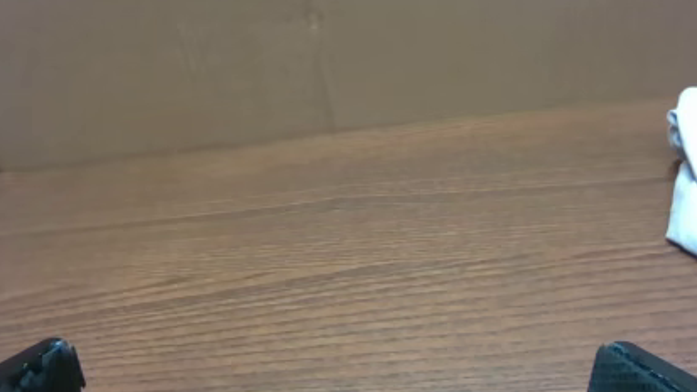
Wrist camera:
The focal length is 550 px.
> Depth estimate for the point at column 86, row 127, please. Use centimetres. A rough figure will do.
67
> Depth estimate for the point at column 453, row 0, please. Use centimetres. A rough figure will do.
54
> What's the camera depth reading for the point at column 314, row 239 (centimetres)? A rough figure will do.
46
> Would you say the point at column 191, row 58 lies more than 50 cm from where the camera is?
yep
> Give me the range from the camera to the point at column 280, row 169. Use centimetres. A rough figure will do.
58
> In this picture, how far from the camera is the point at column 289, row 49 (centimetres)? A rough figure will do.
59
